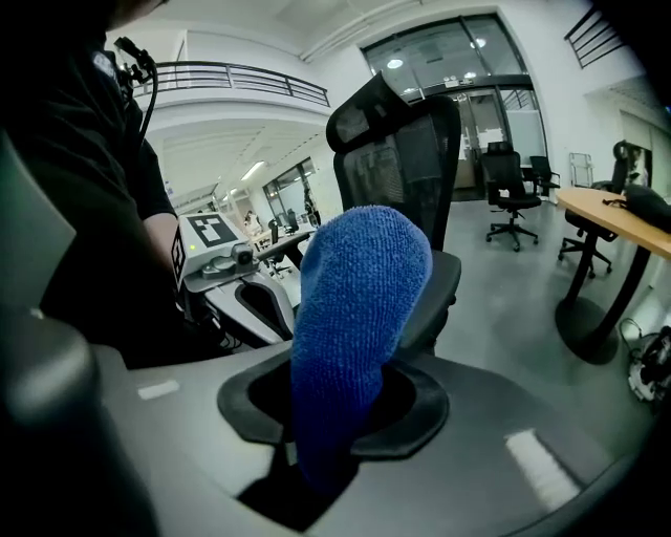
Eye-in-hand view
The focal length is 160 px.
Pick the nearer of pixel (286,124) and pixel (433,187).
pixel (433,187)
What depth does the camera see pixel (263,236) at in meters? Leave out the unit.
3.92
From pixel (339,171), how far is pixel (223,165) in meters? Leave out the unit.
3.94
Between pixel (339,171) and pixel (416,156), which is nearer the lens?
pixel (416,156)
